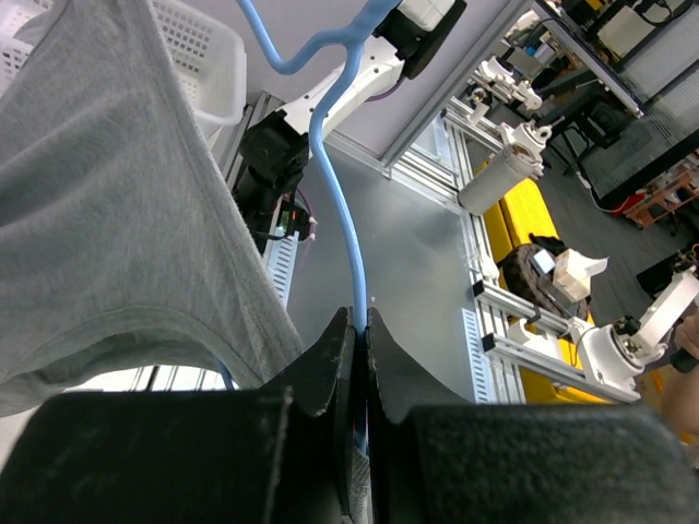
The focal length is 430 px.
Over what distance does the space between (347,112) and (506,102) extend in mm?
969

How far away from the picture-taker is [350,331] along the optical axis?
118mm

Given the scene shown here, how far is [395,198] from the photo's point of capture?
2.986 ft

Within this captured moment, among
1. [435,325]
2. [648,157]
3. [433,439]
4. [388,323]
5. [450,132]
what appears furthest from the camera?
[648,157]

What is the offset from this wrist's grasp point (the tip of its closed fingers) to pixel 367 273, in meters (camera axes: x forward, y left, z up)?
(0.574, -0.020, 0.001)

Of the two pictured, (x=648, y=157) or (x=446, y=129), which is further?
(x=648, y=157)

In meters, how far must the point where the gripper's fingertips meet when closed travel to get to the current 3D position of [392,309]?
0.565

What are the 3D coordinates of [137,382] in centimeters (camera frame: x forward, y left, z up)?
(43.2, 22.3, -12.2)

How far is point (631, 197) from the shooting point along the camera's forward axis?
16.394 ft

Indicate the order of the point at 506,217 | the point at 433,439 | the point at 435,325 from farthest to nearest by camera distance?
the point at 506,217
the point at 435,325
the point at 433,439

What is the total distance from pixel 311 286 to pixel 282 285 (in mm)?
49

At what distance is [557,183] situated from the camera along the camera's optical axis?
4587 mm

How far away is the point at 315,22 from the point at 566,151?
536.8 centimetres

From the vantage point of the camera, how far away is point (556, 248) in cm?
212.7

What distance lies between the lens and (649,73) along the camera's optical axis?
4.718 m

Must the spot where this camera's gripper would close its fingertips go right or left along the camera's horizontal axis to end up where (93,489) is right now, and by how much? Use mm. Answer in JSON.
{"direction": "left", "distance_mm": 20}

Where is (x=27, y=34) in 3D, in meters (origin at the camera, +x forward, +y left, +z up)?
(0.531, 0.411, 0.287)

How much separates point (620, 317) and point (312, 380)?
4112 millimetres

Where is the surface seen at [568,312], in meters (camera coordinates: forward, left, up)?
(1.327, -0.668, -0.157)

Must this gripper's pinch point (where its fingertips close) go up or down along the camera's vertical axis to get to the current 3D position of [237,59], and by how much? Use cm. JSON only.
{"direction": "up", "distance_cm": 34.5}

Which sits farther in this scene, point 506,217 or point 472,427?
point 506,217

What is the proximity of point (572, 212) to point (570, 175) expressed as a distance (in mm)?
951

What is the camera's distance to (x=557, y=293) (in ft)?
4.479

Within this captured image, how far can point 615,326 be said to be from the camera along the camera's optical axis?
89.7 cm

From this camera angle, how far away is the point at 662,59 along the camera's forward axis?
15.178 feet

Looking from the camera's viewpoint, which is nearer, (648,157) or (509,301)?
(509,301)

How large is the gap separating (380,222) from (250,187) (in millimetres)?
301
